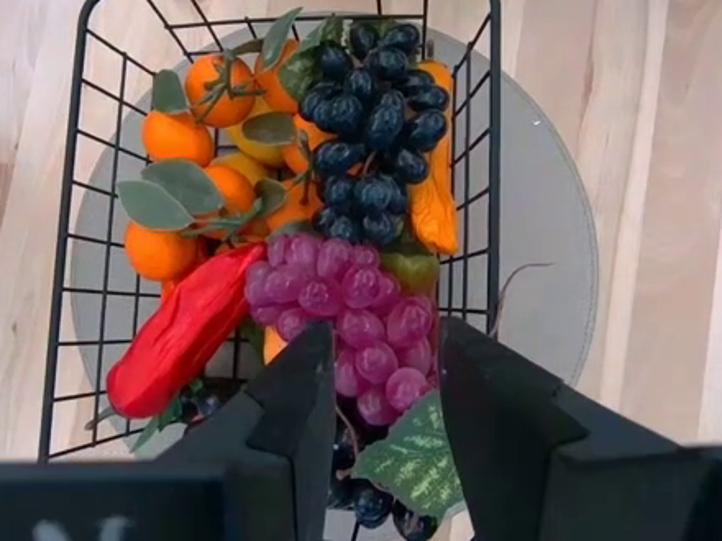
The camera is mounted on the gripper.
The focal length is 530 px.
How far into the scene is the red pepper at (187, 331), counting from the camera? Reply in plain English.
The estimated depth of the red pepper at (187, 331) from the camera is 11.4 in.
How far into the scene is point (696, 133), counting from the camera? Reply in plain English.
The estimated depth of point (696, 133) from the camera is 14.3 in.
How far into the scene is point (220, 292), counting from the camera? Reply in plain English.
The estimated depth of point (220, 292) from the camera is 11.5 in.
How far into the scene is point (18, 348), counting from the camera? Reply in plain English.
The estimated depth of point (18, 348) from the camera is 15.6 in.
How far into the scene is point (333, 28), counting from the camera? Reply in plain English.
The estimated depth of point (333, 28) from the camera is 11.5 in.
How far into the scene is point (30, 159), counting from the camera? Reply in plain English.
The estimated depth of point (30, 159) from the camera is 16.0 in.
